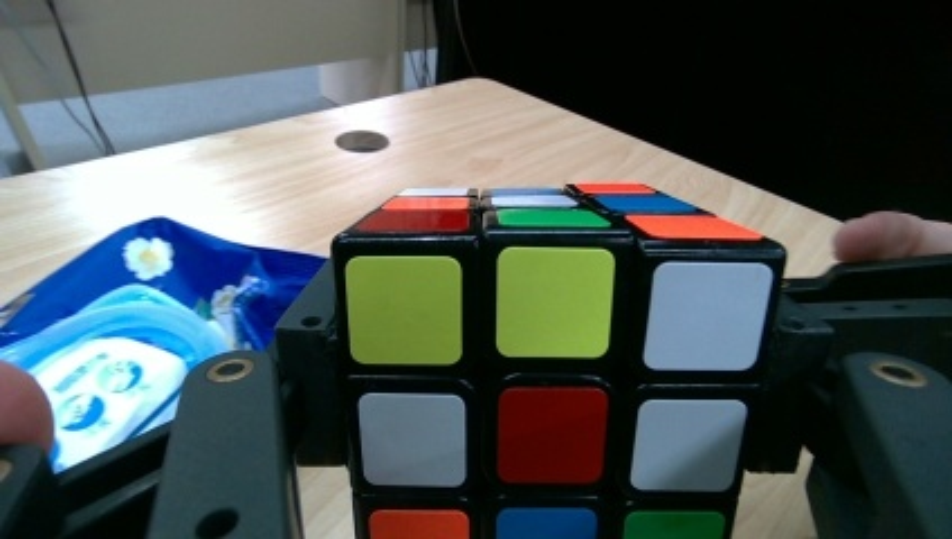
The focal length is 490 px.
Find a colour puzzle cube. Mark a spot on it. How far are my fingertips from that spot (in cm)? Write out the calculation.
Where the fingertips would meet: pixel (516, 301), depth ~ 11.4 cm
Colour puzzle cube: pixel (553, 311), depth ~ 6.8 cm
Ahead = object depth - fingertip depth = 6.8 - 11.4 = -4.6 cm
Right of the fingertips ~ 0.1 cm
Down from the fingertips ~ -0.2 cm
Straight-line distance = sqrt(ahead**2 + right**2 + down**2) = sqrt((-4.6)**2 + 0.1**2 + (-0.2)**2) = 4.6 cm
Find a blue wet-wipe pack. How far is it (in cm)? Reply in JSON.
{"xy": [174, 297], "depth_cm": 23.1}
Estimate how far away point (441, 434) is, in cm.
7.4
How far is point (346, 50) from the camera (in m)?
1.686
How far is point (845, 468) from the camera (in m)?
0.066
